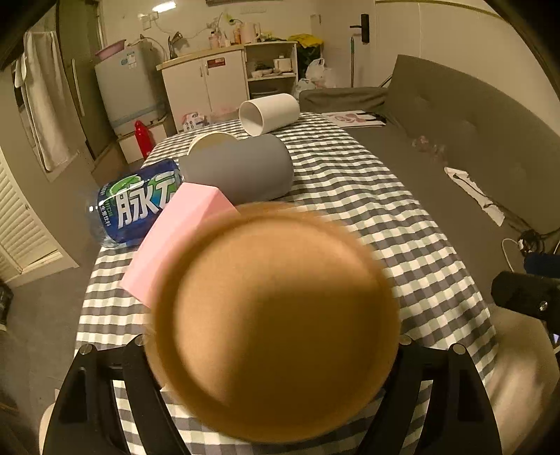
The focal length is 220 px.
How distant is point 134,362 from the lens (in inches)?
2.29

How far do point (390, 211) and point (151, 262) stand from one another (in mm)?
226

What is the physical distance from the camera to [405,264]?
0.529 feet

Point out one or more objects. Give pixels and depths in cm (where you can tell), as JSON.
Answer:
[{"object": "pink box", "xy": [182, 235]}, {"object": "grey cup", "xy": [242, 172], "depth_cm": 17.7}, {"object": "blue-labelled bottle", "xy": [137, 203], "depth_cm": 17.3}, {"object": "cream-rimmed cup", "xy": [210, 142]}, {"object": "white cup", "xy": [270, 114], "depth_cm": 32.6}, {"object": "table", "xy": [385, 217], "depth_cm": 19.6}]

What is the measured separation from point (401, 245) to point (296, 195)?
122 millimetres

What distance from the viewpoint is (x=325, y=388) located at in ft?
0.204

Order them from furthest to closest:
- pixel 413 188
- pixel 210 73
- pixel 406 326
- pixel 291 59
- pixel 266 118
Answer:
pixel 291 59, pixel 210 73, pixel 413 188, pixel 266 118, pixel 406 326

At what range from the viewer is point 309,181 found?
0.820 feet

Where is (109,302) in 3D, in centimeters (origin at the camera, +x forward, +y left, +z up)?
(15.7, 15.5, -6.0)

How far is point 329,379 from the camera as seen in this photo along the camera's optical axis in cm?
6.4

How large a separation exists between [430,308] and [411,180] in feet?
2.007

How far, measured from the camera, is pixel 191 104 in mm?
1522

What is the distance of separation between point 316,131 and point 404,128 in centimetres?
87.2

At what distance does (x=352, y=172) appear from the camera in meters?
0.259

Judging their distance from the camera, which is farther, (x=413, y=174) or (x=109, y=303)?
(x=413, y=174)

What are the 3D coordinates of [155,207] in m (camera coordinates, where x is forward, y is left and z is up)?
(0.180, 0.109, 0.031)

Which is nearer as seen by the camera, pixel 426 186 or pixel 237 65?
pixel 426 186

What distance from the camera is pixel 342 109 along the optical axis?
99.5cm
